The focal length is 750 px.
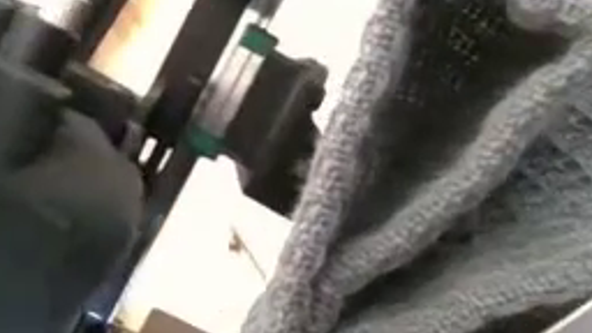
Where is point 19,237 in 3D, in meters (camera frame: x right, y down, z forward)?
(-0.037, 0.009, 0.096)

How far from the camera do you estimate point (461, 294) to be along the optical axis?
102mm

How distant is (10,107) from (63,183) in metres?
0.013

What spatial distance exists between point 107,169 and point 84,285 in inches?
0.67

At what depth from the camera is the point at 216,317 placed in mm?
261

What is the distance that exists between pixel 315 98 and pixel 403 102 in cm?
5.3

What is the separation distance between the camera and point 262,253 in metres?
0.257

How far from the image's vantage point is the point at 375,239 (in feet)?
0.307

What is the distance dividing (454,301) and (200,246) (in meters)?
0.192

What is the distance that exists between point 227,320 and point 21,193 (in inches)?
6.65

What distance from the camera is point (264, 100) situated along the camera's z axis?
15.1 cm

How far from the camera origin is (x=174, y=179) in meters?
0.158

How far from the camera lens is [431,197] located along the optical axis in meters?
0.098

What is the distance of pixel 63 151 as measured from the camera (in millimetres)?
100

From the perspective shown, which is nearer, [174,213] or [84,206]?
[84,206]

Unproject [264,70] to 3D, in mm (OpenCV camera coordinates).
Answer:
(-7, -19, 152)

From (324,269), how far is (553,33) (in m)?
0.043

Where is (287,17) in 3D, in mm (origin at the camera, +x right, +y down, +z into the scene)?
(-5, -58, 303)

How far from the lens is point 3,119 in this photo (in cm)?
9.3
